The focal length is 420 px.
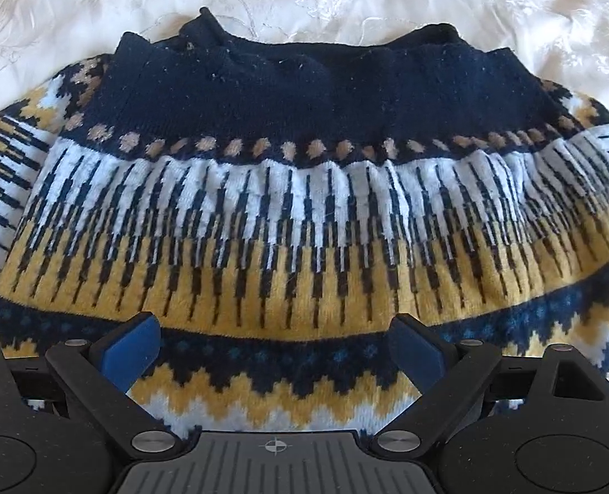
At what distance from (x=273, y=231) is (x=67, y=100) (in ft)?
0.52

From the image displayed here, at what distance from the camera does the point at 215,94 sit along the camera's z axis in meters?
0.22

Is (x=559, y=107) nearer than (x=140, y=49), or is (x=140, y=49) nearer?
(x=140, y=49)

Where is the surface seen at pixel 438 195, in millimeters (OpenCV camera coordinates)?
(71, -26, 210)

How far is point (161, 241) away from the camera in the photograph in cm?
19.0

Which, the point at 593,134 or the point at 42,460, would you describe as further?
the point at 593,134

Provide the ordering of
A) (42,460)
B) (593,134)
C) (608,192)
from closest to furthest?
(42,460) < (608,192) < (593,134)

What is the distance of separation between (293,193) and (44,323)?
13.9cm

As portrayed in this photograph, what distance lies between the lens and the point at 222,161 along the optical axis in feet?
0.68

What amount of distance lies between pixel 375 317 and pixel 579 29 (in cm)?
36.9

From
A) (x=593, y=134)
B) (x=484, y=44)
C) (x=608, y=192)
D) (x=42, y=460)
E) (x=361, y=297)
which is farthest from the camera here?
(x=484, y=44)

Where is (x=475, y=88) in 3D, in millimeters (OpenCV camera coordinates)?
(117, -105, 248)

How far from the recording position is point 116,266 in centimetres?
18.5

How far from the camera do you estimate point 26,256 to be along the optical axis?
0.573 feet

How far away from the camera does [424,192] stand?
0.21 m

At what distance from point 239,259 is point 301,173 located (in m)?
0.06

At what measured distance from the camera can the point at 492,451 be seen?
0.06 m

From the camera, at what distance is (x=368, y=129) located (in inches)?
8.93

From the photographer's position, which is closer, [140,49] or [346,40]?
[140,49]

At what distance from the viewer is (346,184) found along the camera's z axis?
0.21m

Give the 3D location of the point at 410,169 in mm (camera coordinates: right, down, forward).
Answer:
(57, -41, 214)

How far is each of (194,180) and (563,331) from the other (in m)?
0.21

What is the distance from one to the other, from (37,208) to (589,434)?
232 mm
